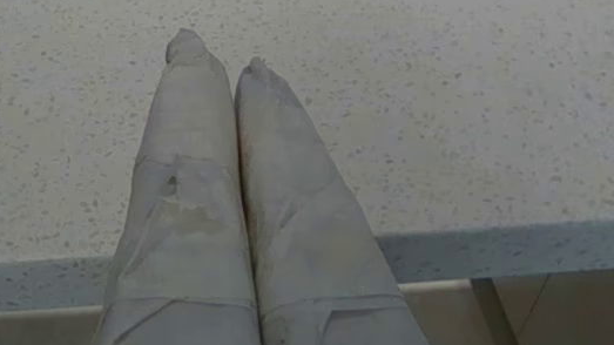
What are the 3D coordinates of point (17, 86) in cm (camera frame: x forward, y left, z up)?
(37.1, 15.0, 4.4)

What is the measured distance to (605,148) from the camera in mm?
368

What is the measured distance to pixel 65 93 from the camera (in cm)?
36.9

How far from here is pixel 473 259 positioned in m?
0.34

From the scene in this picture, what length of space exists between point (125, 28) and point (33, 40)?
0.05m

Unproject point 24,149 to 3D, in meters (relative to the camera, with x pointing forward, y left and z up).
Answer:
(0.342, 0.134, 0.010)

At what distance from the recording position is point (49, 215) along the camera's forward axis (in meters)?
0.32

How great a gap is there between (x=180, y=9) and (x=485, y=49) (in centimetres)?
16.4

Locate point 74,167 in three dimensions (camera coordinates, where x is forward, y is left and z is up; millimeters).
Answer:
(336, 107, 2)

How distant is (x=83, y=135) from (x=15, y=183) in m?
0.04

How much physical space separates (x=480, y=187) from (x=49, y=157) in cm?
19.3

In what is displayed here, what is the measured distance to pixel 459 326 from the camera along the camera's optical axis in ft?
4.27

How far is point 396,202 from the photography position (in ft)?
1.10

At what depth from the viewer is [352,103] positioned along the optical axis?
0.38m

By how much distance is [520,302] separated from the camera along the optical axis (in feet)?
4.03

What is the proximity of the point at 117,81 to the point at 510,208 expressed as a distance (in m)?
0.20

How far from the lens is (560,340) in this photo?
3.676ft

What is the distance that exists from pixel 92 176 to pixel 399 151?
14.0 centimetres

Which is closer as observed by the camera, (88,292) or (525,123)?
(88,292)
